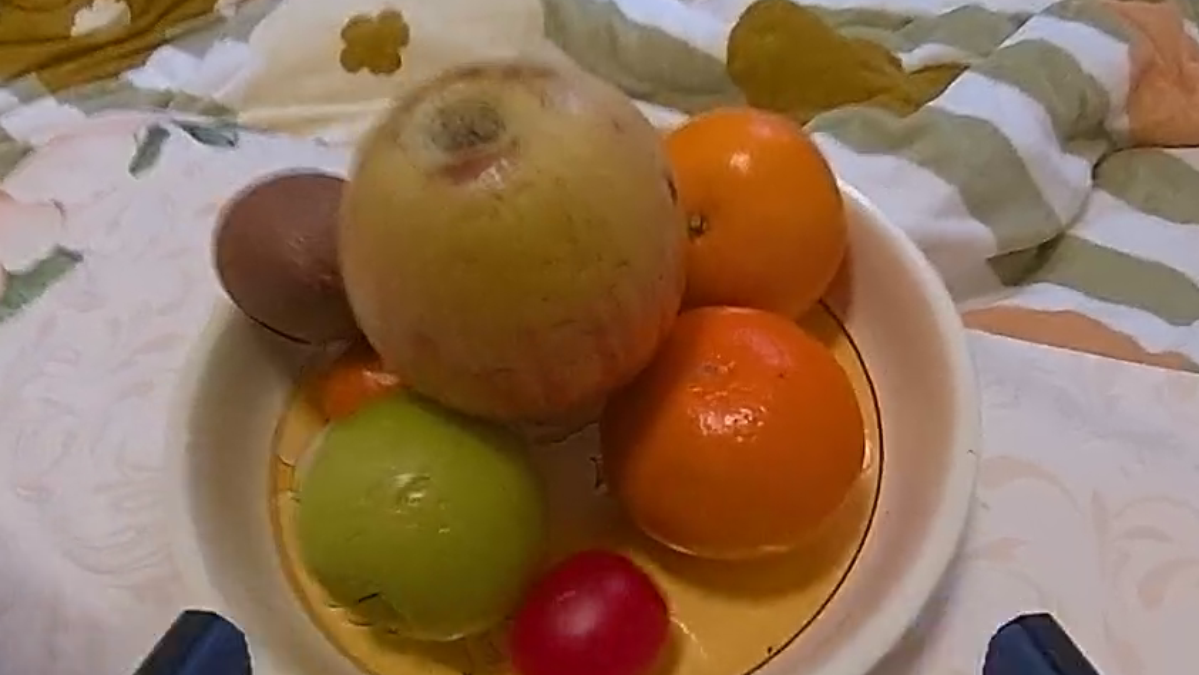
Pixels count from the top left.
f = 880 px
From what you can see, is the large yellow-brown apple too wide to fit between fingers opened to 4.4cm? yes
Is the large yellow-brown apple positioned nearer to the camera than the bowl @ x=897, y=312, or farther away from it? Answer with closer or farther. closer
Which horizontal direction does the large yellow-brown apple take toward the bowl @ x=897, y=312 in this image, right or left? right
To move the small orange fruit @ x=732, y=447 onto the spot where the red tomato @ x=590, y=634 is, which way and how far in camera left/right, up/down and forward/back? left 2.9cm, down 3.7cm and back 0.5cm
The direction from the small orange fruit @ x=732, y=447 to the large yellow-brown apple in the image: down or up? up
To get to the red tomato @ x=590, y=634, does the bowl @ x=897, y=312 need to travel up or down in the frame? down
